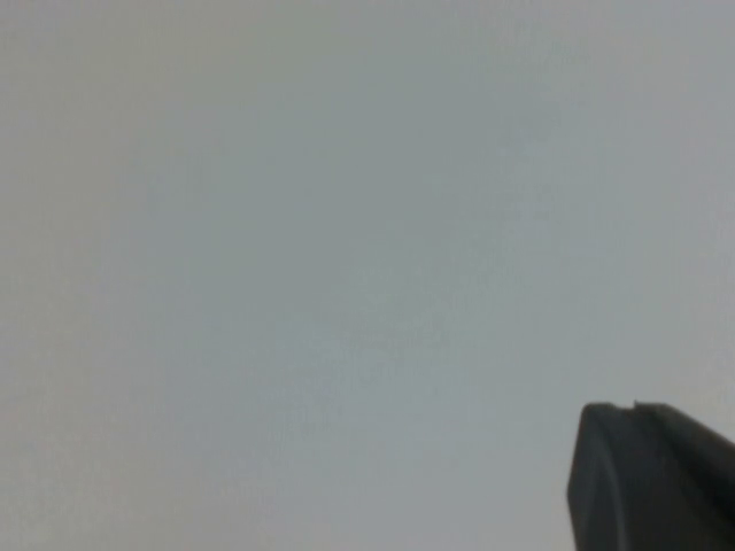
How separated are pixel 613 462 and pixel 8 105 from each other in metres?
0.329

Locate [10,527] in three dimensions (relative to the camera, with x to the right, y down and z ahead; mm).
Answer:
(-188, 128, 367)

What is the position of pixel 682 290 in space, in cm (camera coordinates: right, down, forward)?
(15.5, 0.4, 34.9)

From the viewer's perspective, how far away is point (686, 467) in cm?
9.3

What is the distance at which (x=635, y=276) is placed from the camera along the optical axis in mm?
349

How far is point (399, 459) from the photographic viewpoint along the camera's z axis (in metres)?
0.364

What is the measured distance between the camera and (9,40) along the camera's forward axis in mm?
327

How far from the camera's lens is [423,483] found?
365mm

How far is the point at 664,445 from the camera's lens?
98mm

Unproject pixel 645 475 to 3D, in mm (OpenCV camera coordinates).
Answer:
(35, 25, 90)

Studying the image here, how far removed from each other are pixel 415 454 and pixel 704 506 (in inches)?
11.29

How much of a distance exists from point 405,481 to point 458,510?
0.031 m

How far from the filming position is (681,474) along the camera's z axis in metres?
0.091

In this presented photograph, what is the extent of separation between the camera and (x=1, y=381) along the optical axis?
0.355 metres

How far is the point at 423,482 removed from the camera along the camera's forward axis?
1.199ft

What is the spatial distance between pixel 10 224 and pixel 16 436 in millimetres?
110
